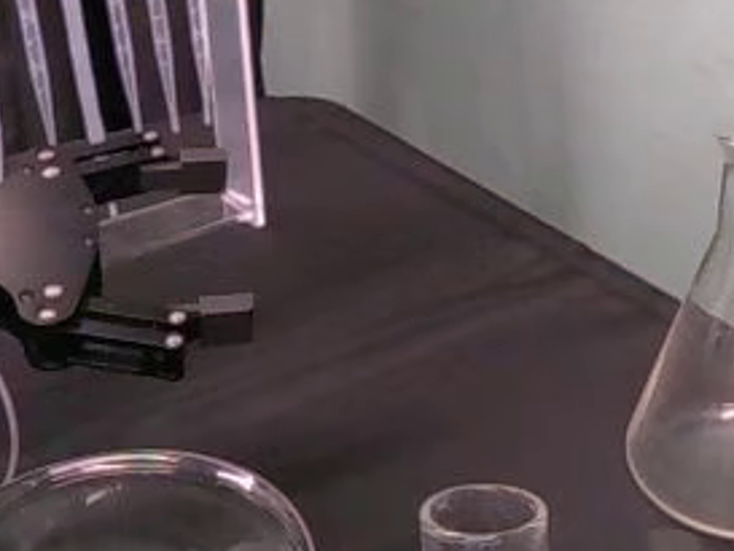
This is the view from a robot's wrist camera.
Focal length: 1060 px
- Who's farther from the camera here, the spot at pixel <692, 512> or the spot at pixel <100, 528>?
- The spot at pixel <692, 512>.
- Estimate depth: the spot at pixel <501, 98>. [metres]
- 1.114 metres.
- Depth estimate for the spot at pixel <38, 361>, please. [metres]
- 0.371 metres.
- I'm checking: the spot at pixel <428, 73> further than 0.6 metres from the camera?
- Yes.
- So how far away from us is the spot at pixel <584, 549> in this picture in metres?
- 0.398 metres.
